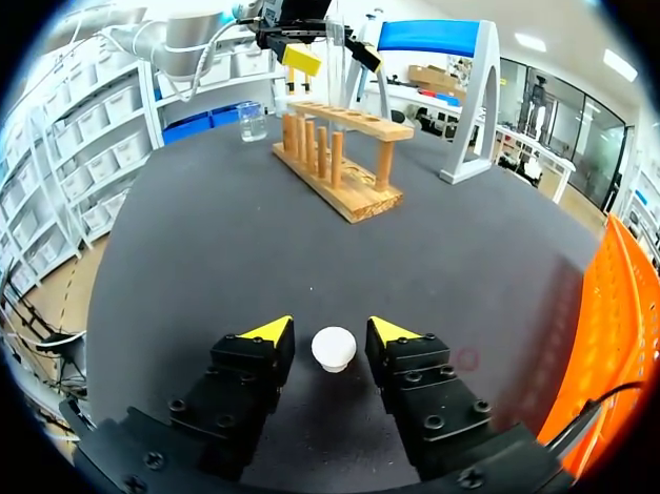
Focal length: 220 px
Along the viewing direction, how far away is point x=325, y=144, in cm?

22.2

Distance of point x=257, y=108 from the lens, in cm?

38.1

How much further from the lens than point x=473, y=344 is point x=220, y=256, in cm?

6.3

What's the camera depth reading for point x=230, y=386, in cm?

6.3

